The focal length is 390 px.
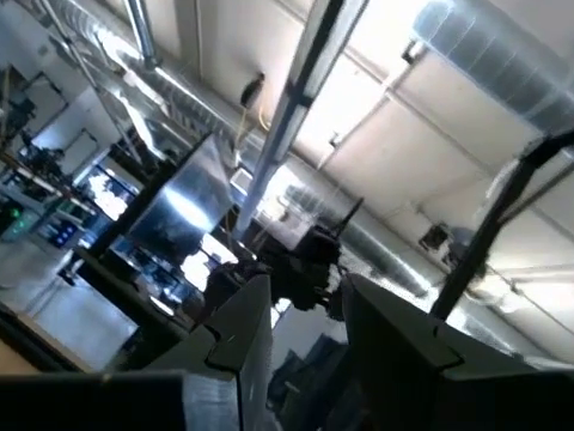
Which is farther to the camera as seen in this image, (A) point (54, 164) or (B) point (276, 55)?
(A) point (54, 164)

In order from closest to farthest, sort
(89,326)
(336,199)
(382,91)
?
(382,91)
(89,326)
(336,199)

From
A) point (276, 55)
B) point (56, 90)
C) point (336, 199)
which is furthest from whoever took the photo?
point (56, 90)

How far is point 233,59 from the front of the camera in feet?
12.103

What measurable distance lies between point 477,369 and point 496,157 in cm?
316.6

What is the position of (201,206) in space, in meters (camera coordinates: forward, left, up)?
(1.569, 0.350, 0.036)

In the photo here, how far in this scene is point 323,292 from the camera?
1.867ft

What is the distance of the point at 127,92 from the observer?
4.958 m

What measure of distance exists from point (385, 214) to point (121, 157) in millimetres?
3650

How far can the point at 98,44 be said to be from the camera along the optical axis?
14.104 feet

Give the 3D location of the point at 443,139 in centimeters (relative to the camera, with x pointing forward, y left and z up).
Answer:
(298.1, -117.6, 57.3)

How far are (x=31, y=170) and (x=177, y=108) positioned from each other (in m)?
2.016

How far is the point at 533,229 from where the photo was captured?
3.154m

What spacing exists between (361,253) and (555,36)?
319.3 centimetres

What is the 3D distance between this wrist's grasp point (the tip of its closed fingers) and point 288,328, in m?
5.276

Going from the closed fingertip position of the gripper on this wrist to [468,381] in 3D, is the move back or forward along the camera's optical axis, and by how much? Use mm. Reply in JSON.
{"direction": "back", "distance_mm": 57}

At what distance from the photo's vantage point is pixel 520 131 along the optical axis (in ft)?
8.355

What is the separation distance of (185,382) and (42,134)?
5.727 metres

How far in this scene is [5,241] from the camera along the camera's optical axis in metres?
4.623

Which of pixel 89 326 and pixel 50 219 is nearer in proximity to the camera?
pixel 89 326

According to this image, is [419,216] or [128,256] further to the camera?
[419,216]

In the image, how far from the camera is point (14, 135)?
4.439 metres

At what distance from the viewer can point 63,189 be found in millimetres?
4963

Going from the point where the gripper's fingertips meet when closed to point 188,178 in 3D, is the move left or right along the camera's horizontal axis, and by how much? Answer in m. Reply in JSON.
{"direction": "left", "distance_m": 0.347}

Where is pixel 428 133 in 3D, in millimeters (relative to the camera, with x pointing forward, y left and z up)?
(3013, -1080, 626)

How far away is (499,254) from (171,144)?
4.227 metres

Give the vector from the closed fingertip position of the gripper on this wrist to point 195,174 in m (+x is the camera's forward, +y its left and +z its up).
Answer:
(1.254, 0.331, 0.166)
